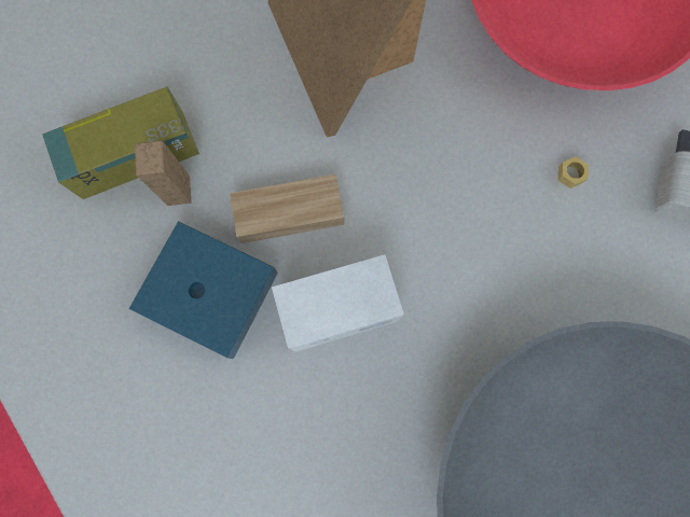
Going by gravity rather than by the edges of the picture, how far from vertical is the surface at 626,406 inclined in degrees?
59
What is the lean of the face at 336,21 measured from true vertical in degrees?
20
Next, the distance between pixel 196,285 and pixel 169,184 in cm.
6
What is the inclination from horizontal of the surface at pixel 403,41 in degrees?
90
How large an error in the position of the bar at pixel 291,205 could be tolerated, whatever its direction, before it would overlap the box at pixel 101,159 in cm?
4
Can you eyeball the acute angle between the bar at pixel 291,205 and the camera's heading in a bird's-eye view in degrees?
81
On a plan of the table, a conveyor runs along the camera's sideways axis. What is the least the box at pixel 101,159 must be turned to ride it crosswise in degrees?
69
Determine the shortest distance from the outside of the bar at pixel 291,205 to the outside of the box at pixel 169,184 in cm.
3
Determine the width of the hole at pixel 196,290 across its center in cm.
1
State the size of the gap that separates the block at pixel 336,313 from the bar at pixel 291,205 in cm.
3
